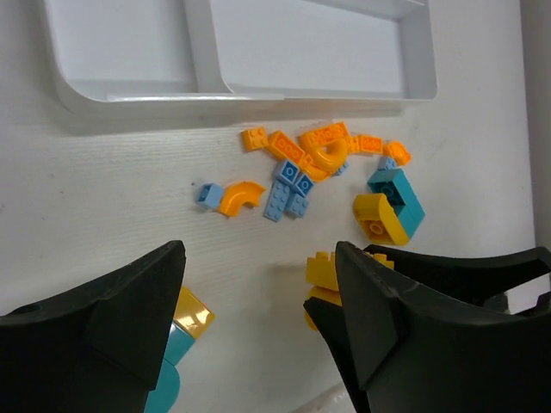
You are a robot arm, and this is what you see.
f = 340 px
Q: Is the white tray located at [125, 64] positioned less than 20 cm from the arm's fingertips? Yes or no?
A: Yes
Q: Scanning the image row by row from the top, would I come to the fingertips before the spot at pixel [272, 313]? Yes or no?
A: Yes
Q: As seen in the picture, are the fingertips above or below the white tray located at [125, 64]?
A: Below
